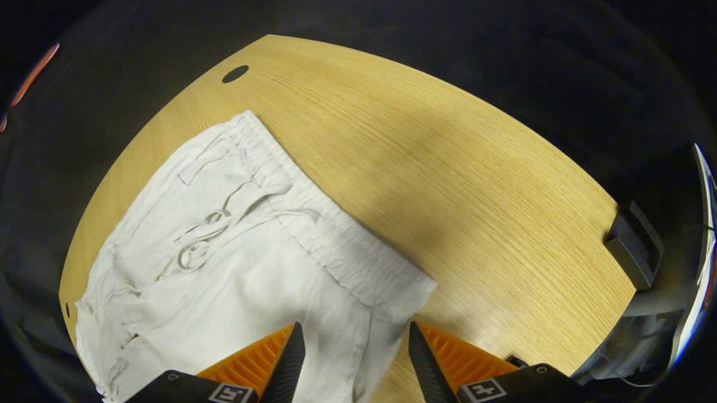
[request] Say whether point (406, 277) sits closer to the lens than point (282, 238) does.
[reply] yes
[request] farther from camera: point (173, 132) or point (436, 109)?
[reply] point (173, 132)
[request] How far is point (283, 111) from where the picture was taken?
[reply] 25.4 cm
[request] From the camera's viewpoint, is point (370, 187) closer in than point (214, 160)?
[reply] yes
